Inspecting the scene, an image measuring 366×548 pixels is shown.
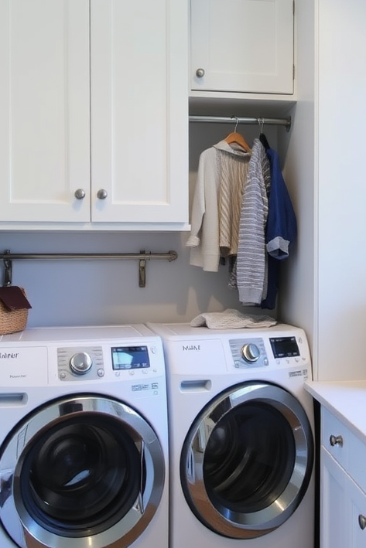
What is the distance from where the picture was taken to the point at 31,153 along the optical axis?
219 cm

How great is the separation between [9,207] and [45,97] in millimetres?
406

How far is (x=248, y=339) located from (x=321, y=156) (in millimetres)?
692

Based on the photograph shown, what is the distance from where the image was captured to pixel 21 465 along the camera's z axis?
1.87m

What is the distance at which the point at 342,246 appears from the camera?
6.92ft

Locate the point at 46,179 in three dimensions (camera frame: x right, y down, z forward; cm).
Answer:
(-48, -33, 220)

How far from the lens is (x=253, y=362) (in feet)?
6.65

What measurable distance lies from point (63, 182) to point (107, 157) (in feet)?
0.59

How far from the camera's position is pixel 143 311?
264 cm

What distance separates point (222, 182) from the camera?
2.43m

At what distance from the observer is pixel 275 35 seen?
2384 mm

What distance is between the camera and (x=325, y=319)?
210 centimetres

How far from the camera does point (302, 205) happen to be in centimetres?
229

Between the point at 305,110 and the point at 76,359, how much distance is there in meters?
1.24

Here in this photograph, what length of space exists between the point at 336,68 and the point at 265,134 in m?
0.64

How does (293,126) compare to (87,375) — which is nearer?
(87,375)

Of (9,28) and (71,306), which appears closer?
(9,28)

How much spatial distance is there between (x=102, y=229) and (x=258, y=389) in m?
0.81

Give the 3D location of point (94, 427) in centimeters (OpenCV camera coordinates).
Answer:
(-28, 49, 195)

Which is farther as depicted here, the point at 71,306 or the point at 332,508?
the point at 71,306

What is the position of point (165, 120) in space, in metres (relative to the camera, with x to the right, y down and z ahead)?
(-0.06, -0.56, 2.24)
